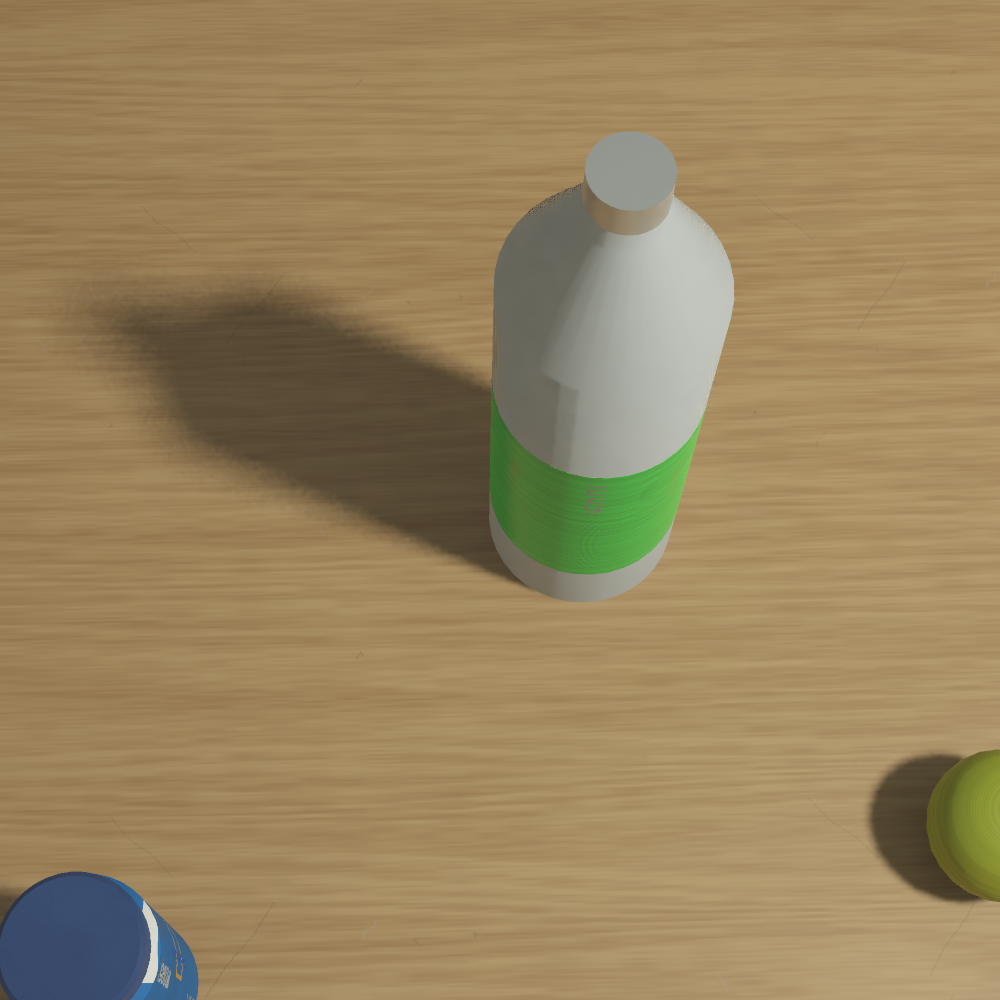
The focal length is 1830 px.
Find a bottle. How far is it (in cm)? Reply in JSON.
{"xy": [601, 371], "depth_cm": 64.5}
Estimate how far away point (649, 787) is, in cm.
83.5
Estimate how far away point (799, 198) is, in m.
0.950
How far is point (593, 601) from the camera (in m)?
0.867
